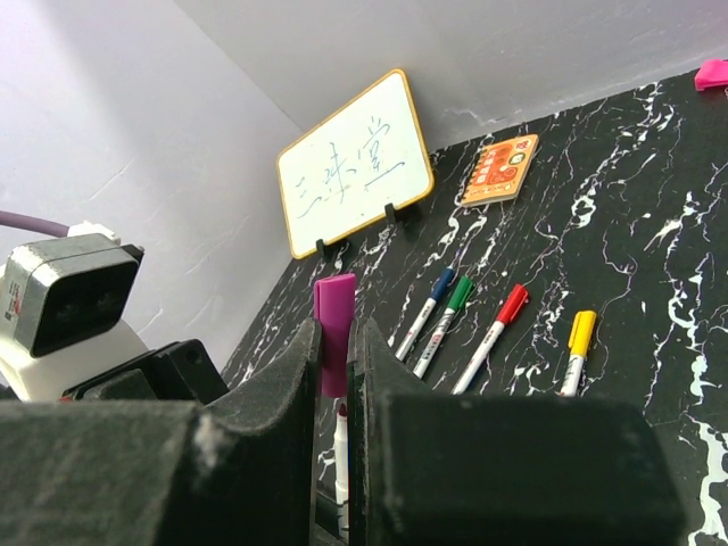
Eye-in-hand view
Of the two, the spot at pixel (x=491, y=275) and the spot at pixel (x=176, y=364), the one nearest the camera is the spot at pixel (x=176, y=364).
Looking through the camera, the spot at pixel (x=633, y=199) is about 16.0 inches away.
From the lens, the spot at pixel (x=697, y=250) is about 13.3 inches away.
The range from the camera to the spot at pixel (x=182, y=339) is 30.7 inches.
